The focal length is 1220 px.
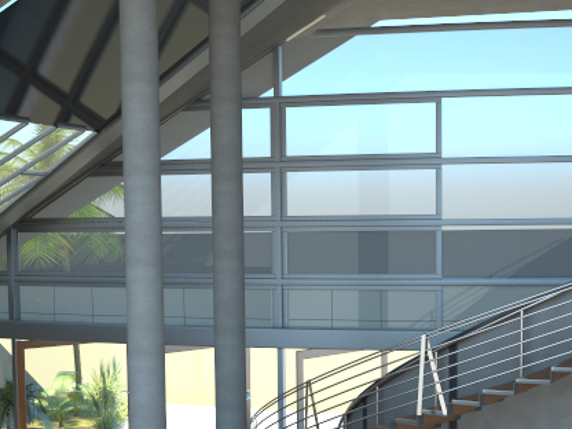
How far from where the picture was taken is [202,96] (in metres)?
19.1

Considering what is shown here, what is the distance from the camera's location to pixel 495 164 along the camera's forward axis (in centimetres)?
1776

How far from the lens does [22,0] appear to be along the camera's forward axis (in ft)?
42.3

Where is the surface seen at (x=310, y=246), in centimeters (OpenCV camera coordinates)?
(37, 49, 1851)

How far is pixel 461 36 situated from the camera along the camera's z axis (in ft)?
58.7

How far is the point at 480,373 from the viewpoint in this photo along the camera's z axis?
42.5 ft

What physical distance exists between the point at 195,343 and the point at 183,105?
12.1 ft

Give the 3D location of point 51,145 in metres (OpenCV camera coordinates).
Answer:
(-3.33, -0.97, 17.68)

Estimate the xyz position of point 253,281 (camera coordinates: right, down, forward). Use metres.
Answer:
(-0.49, 1.03, 18.75)

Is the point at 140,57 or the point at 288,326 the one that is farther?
the point at 288,326

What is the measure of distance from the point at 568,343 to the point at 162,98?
7858 mm

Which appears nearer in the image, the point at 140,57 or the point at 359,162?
the point at 140,57

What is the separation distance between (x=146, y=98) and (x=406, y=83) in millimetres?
6511

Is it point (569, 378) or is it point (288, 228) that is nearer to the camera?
point (569, 378)

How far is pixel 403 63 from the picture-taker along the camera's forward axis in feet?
59.4

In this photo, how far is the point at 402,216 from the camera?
18.1m

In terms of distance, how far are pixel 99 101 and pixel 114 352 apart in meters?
5.89

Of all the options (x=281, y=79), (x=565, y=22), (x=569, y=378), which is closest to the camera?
(x=569, y=378)

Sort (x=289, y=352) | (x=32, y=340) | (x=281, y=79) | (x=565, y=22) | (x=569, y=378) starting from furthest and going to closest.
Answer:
(x=289, y=352), (x=32, y=340), (x=281, y=79), (x=565, y=22), (x=569, y=378)

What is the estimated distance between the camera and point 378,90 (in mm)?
18201

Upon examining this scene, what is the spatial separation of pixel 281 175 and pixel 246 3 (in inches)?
129

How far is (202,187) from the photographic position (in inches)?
752

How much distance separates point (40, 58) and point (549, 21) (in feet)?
24.0
